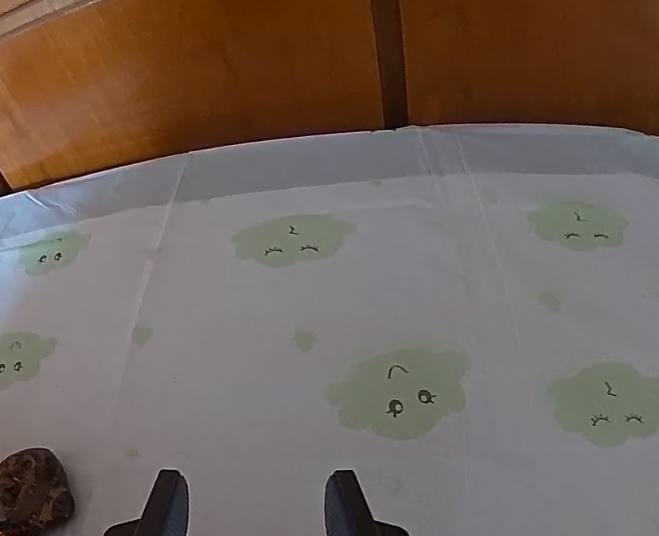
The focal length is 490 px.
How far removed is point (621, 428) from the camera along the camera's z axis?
0.196 metres

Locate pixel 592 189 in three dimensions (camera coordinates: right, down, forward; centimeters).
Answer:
(18.6, -6.2, 30.7)

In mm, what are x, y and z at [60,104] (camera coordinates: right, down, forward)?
(-220, -150, 358)

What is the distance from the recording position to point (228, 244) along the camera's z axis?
299 mm

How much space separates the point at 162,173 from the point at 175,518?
315mm

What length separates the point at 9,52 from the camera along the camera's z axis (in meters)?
0.315

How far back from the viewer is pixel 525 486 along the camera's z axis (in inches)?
7.26

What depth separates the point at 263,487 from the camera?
0.195 meters

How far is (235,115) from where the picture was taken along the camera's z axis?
1.250 ft

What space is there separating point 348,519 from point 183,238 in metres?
0.250

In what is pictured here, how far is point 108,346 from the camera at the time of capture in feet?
0.843

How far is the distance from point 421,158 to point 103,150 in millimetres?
270

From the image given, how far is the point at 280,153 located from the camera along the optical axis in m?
0.357

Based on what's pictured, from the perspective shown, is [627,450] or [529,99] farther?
[529,99]

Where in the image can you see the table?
(425, 307)

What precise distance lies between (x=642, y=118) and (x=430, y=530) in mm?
388

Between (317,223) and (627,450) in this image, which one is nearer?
(627,450)
